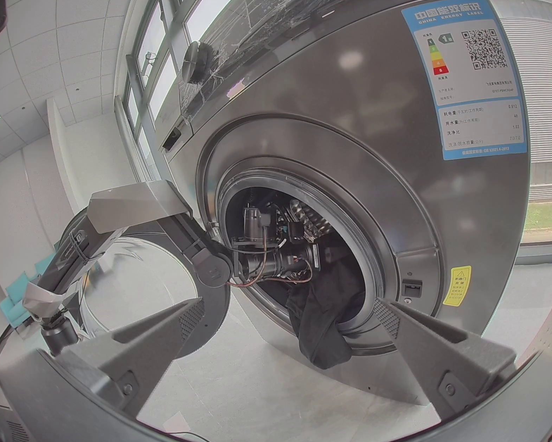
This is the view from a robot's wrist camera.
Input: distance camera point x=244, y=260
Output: 29.1 centimeters.
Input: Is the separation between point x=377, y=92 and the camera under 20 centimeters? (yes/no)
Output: Yes.
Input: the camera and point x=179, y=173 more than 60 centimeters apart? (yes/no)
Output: No.
